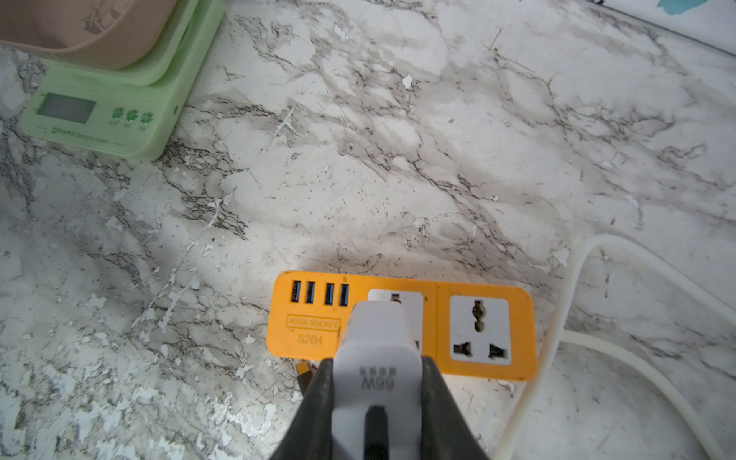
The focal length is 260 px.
**Question:** Please tell me the depth of the white charger at <377, 339> as seen from the camera.
A. 8.7 centimetres B. 4.6 centimetres
**Answer:** A

**Question:** Please tell me the depth of pixel <603, 117> as seen from the camera.
A. 20.6 centimetres B. 42.9 centimetres C. 9.9 centimetres
**Answer:** A

**Question:** Please tell me the depth of pixel <434, 77> as seen from the camera.
A. 22.7 centimetres B. 72.2 centimetres C. 40.4 centimetres
**Answer:** A

